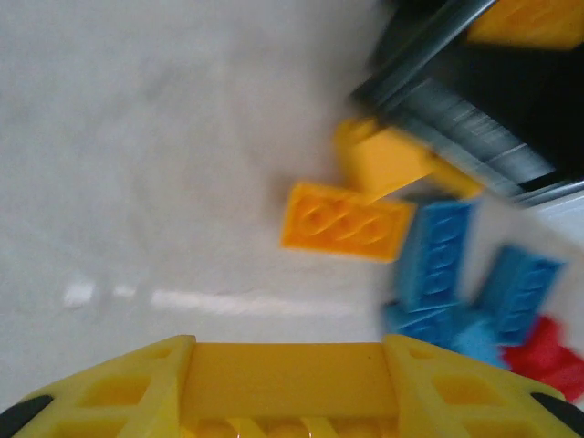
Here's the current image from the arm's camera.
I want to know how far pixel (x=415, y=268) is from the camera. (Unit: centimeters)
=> That's 19.9 cm.
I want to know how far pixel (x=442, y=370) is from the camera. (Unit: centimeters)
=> That's 7.1 cm.
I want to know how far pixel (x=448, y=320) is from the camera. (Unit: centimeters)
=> That's 21.8 cm.
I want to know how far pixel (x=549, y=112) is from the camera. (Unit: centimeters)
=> That's 19.0 cm.
